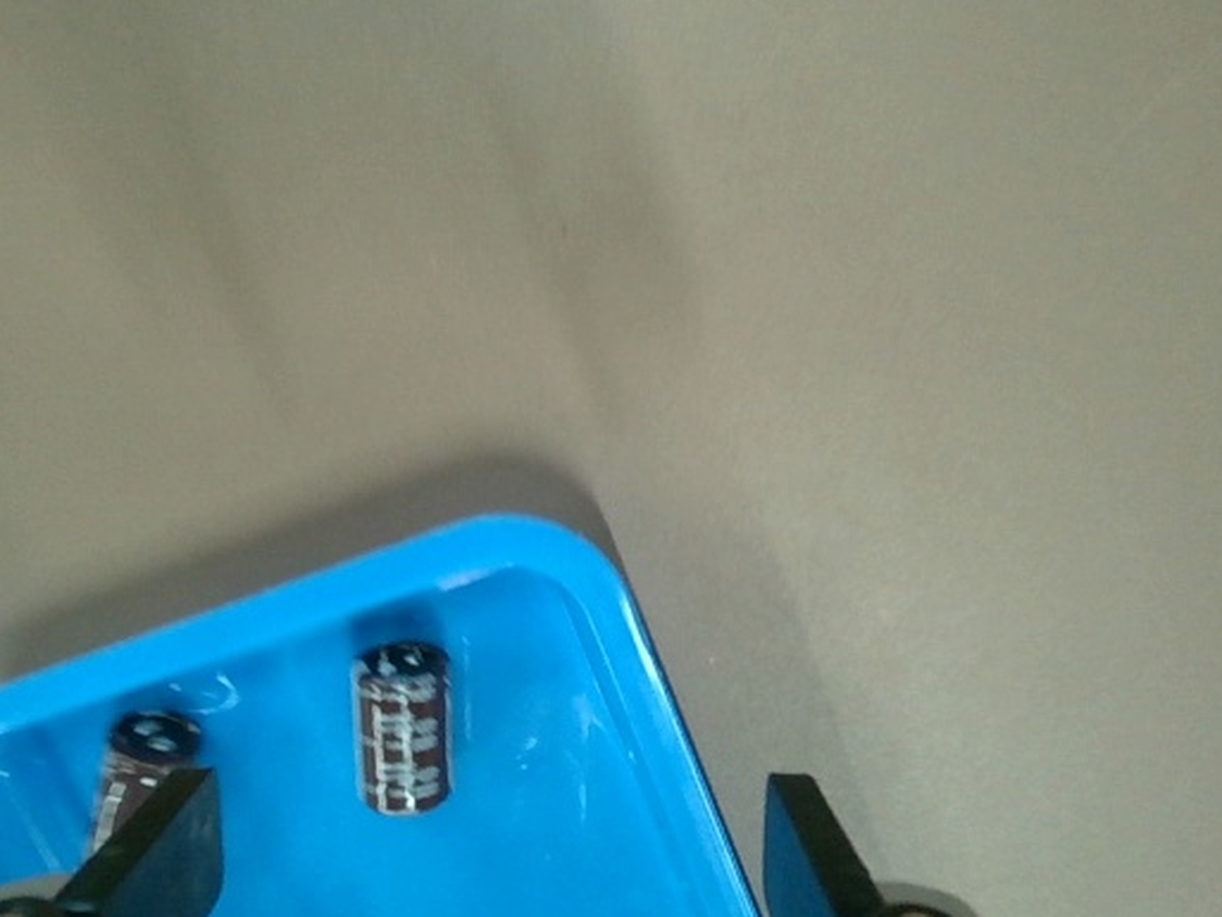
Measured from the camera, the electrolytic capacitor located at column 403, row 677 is 271 millimeters away.
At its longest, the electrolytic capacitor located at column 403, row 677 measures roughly 50 millimeters.
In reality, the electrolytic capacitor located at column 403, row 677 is 27 millimeters wide.
